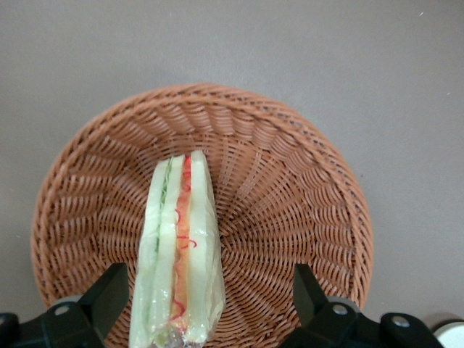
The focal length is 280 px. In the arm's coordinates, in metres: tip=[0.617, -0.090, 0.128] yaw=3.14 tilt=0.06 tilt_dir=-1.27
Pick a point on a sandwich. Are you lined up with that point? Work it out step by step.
Sandwich: at (177, 250)
Going straight down, the gripper lands at: (219, 235)
Offset right in the picture ≈ -0.028 m
Offset up in the picture ≈ -0.002 m
Picture right, in the arm's axes = (cos(yaw), sin(yaw)) = (cos(3.14), sin(3.14)) = (-1.000, 0.002)
Picture up, in the arm's axes = (-sin(yaw), cos(yaw)) = (-0.002, -1.000)
Move = offset right · picture right + offset up · picture up = -0.028 · (-1.000, 0.002) + (-0.002) · (-0.002, -1.000) = (0.028, 0.002) m
Goal = tip + move = (0.617, -0.090) + (0.028, 0.002) = (0.645, -0.088) m
Length of the move = √(0.028² + 0.002²) = 0.028 m
Lined up (within 0.02 m)? 0.028 ≥ 0.02, so no
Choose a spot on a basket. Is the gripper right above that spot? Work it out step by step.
Basket: at (304, 180)
Going straight down, the gripper lands at: (219, 235)
Offset right in the picture ≈ 0.077 m
Offset up in the picture ≈ 0.037 m
Picture right, in the arm's axes = (cos(yaw), sin(yaw)) = (cos(3.14), sin(3.14)) = (-1.000, 0.002)
Picture up, in the arm's axes = (-sin(yaw), cos(yaw)) = (-0.002, -1.000)
Move = offset right · picture right + offset up · picture up = 0.077 · (-1.000, 0.002) + 0.037 · (-0.002, -1.000) = (-0.077, -0.037) m
Goal = tip + move = (0.617, -0.090) + (-0.077, -0.037) = (0.540, -0.127) m
Length of the move = √((-0.077)² + (-0.037)²) = 0.085 m
Lined up (within 0.02 m)? 0.085 ≥ 0.02, so no
